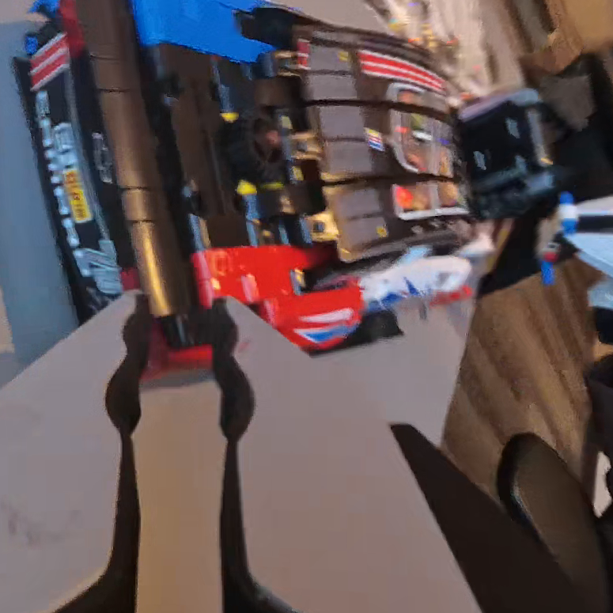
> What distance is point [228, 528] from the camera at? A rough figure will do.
0.08 m
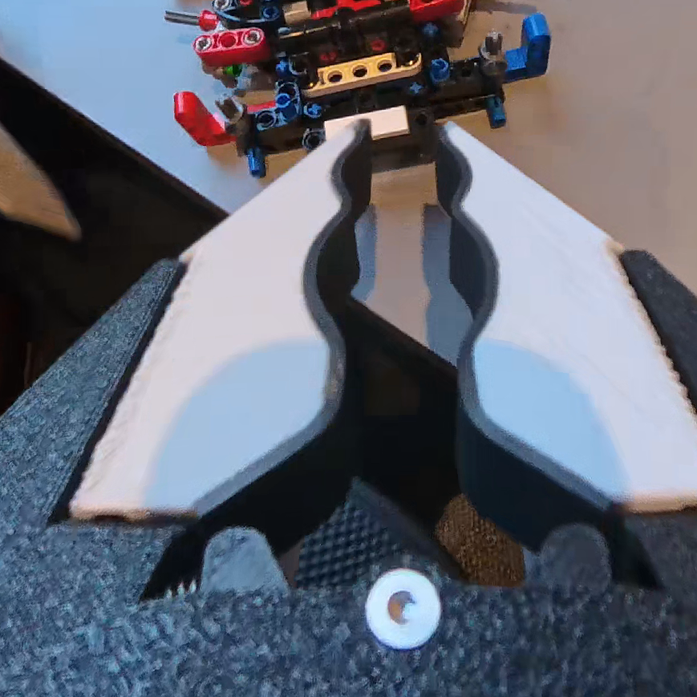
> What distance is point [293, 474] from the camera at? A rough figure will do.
0.07 m
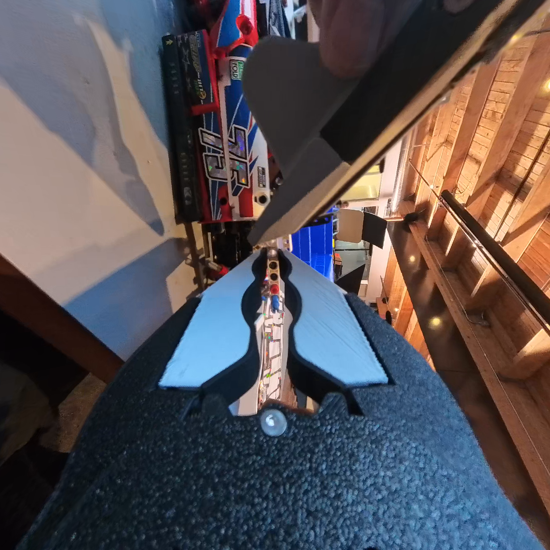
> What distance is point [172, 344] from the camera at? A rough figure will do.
0.07 m
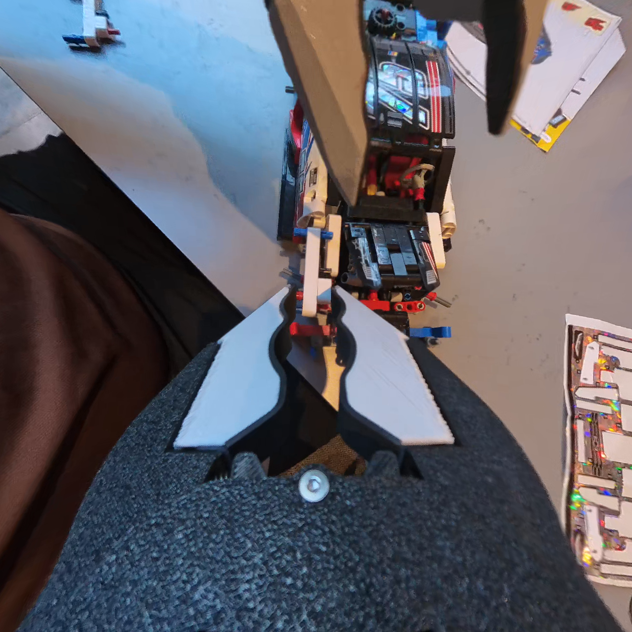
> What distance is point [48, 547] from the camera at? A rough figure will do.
0.17 m
